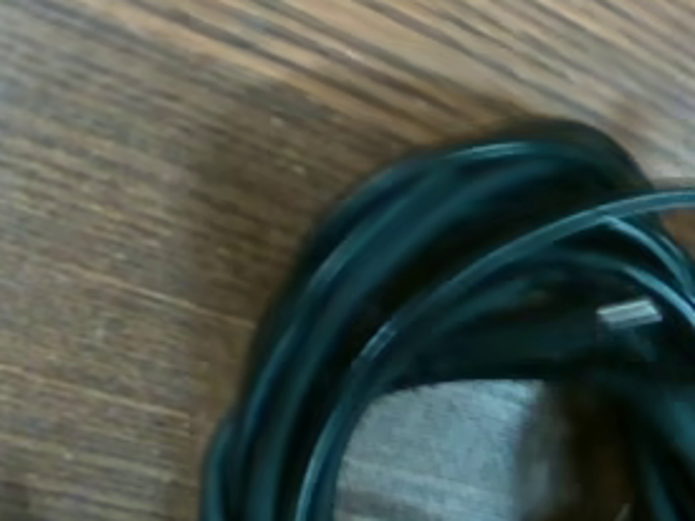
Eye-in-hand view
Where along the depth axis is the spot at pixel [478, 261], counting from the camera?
0.107 meters
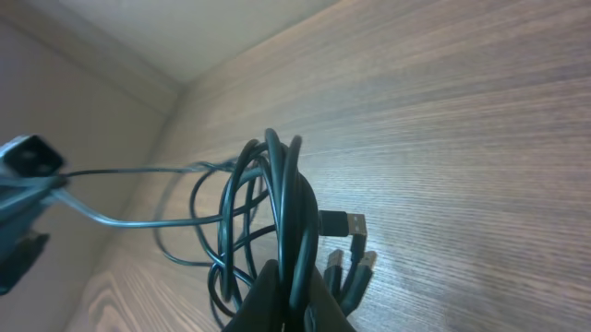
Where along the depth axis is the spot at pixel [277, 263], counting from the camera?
0.089 meters
